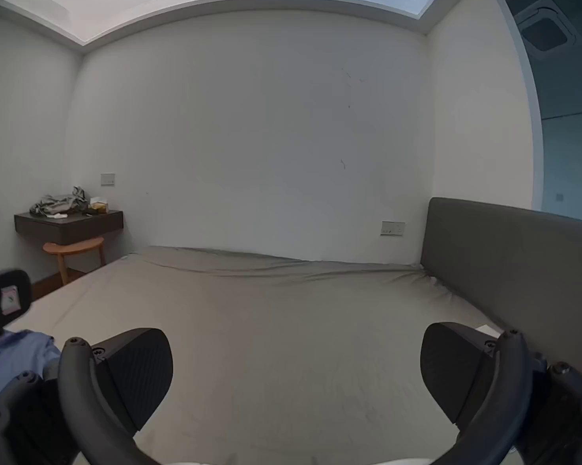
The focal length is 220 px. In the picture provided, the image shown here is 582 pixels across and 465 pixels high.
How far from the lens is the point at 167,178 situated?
4.571ft

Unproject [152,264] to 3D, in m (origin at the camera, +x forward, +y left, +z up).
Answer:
(1.149, 0.807, -0.194)

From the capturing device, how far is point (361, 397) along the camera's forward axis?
0.45 m

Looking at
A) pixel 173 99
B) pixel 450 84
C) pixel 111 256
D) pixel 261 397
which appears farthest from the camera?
pixel 111 256

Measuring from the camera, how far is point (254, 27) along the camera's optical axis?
3.804ft

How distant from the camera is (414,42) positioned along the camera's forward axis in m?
1.13

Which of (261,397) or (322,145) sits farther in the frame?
(322,145)

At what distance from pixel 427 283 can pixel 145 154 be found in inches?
81.58

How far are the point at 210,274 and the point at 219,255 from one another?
27.3cm

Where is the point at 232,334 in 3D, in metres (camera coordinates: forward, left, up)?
(0.678, 0.193, -0.337)

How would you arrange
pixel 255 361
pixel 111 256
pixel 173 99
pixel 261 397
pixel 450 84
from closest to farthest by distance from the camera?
pixel 261 397, pixel 255 361, pixel 450 84, pixel 173 99, pixel 111 256

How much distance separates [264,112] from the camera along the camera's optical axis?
130.1 cm

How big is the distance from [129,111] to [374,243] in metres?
2.09

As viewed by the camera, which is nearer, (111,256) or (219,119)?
(219,119)

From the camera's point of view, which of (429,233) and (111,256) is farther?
(111,256)

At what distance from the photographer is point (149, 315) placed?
27.17 inches

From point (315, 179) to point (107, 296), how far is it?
4.253ft

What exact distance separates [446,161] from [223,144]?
4.839 ft

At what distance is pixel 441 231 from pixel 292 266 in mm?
960

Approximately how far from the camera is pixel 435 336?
0.250 ft

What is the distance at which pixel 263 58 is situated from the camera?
1217 millimetres

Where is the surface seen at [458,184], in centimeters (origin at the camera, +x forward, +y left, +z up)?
(109.0, -100.8, 28.1)

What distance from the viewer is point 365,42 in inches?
45.79
